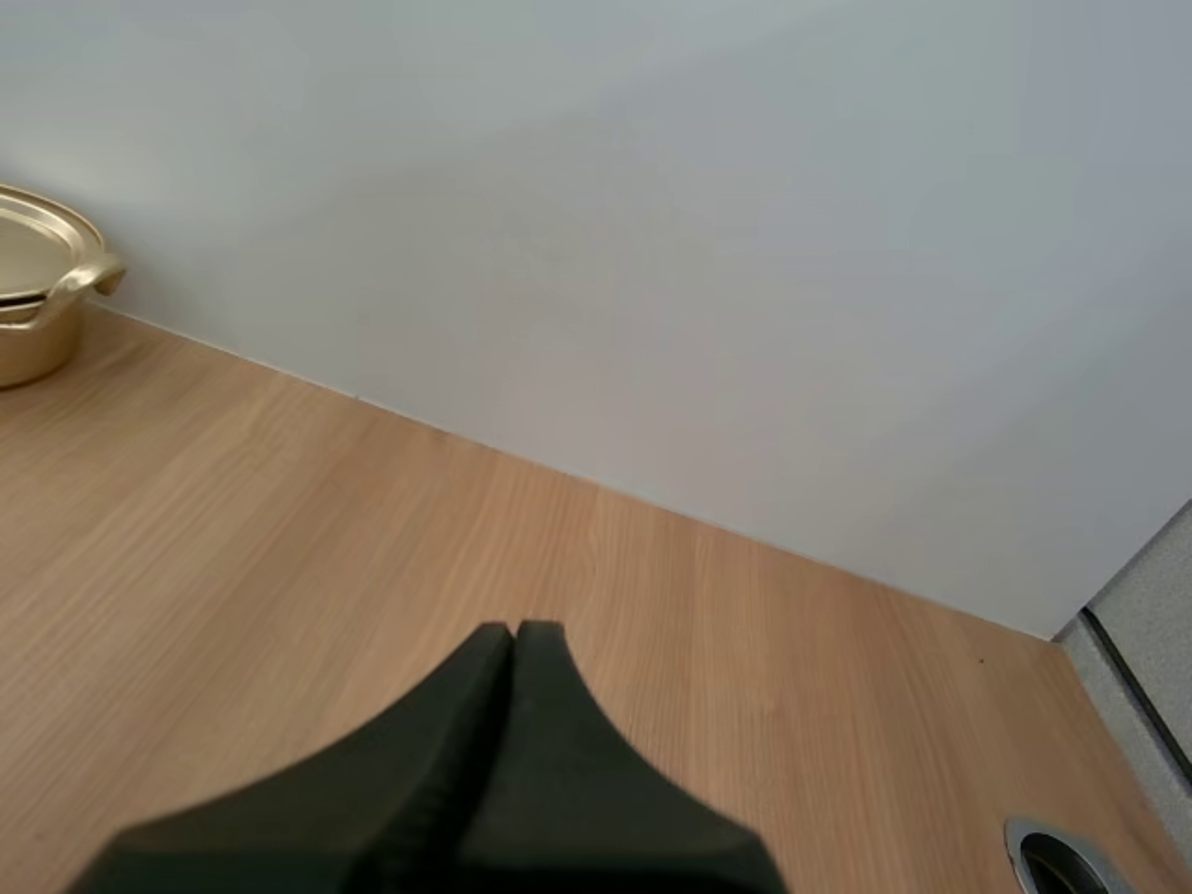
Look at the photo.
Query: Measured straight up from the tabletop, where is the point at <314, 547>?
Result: about 0 millimeters
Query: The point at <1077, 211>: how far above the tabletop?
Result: about 304 millimeters
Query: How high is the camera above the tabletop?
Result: about 330 millimeters
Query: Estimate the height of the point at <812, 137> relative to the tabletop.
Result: about 288 millimeters
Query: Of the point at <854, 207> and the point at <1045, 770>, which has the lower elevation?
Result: the point at <1045, 770>
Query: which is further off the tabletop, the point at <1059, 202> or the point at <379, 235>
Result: the point at <1059, 202>
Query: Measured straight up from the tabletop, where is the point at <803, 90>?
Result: about 308 millimeters
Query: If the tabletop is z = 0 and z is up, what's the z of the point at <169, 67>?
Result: about 191 millimeters
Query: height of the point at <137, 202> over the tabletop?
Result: about 94 millimeters
